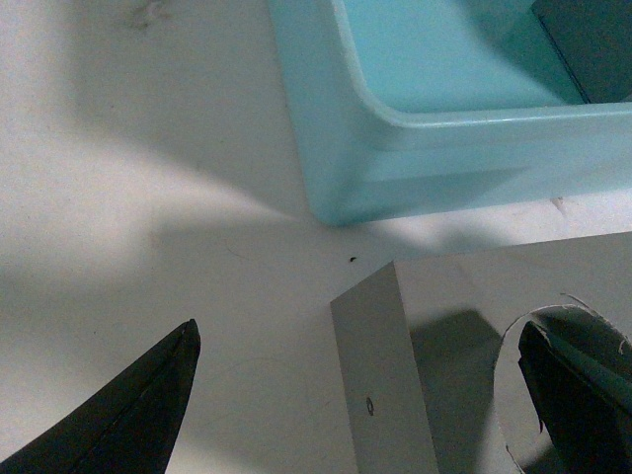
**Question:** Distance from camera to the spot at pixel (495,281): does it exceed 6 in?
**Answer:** No.

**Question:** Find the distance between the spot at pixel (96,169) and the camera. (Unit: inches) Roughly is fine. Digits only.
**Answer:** 7

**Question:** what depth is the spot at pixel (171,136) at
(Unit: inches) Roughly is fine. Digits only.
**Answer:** 8

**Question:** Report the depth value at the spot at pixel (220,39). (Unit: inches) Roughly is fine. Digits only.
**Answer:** 8

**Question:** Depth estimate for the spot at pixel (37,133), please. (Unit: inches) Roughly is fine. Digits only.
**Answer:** 7

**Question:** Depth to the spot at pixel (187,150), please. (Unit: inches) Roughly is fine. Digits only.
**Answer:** 8

